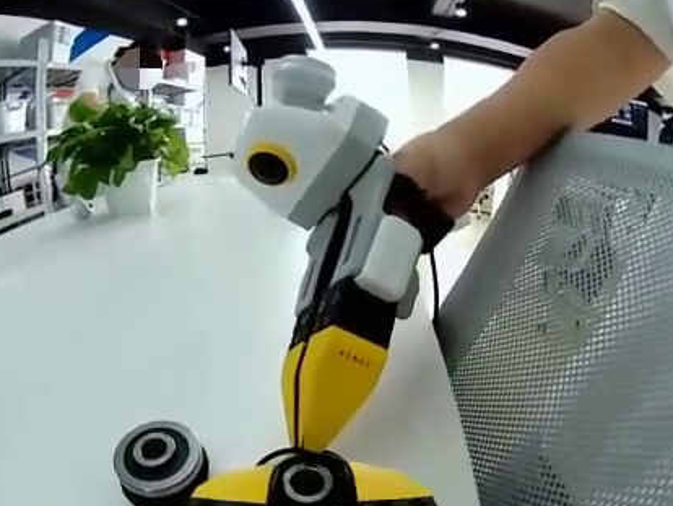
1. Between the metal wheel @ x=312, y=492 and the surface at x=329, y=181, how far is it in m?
0.144
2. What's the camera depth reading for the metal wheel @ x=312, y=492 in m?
0.104
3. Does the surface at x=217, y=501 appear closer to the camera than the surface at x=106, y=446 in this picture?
Yes
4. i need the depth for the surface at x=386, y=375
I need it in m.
0.204
